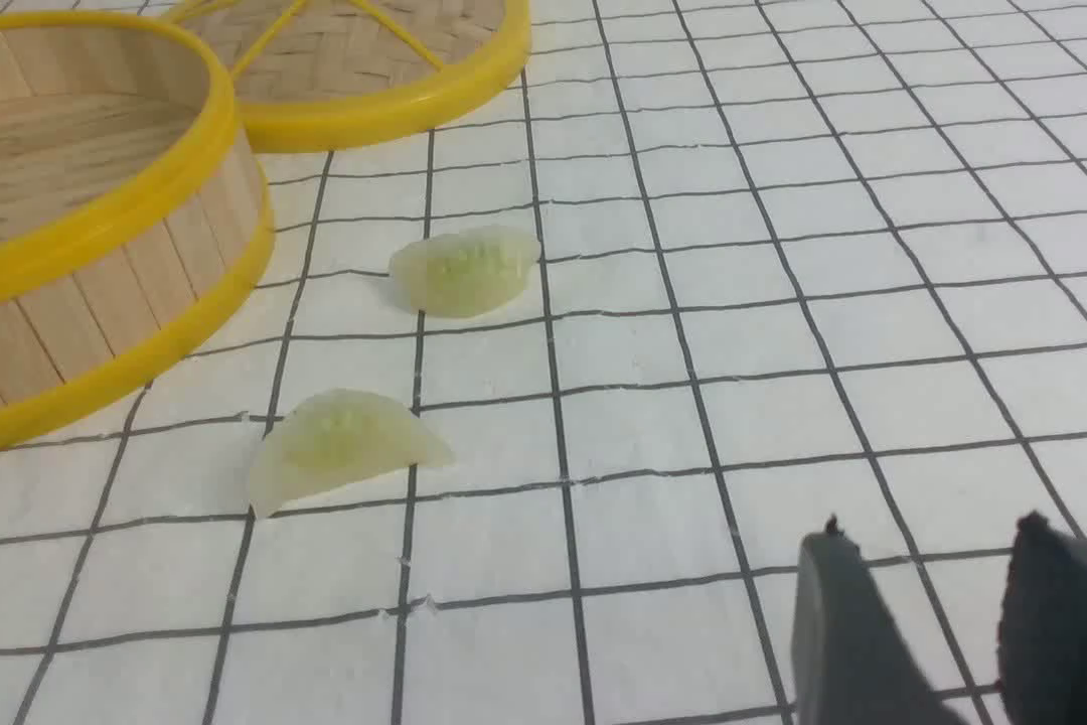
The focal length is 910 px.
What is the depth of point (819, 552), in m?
0.104
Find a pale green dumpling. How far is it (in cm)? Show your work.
Pixel: (351, 436)
Edges: (251, 466), (418, 418)
Size in pixels = √((418 − 251)² + (466 − 418)²) = 174 px
Real size ≈ 5.4 cm
Distance = focal length × real size / size in pixels = 910 × 5.4 / 174 = 28.2 cm
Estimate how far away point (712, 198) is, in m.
0.391
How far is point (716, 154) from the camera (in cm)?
41.8
